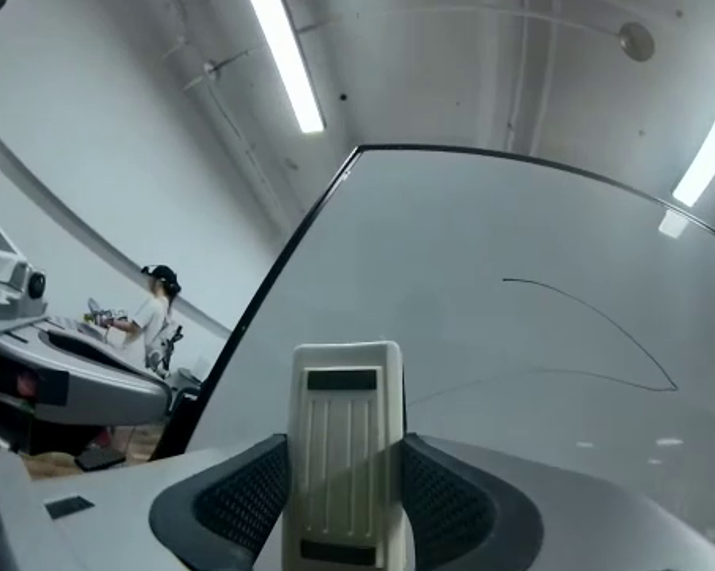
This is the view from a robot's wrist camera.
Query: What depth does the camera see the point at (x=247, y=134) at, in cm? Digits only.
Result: 221.4
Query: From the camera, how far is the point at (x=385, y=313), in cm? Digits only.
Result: 26.9
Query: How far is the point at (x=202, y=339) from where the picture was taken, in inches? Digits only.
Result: 103.3
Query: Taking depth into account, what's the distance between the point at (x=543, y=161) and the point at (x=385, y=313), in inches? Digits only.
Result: 17.5
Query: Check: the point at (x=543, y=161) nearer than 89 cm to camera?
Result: yes
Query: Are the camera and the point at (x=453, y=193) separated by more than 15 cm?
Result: yes
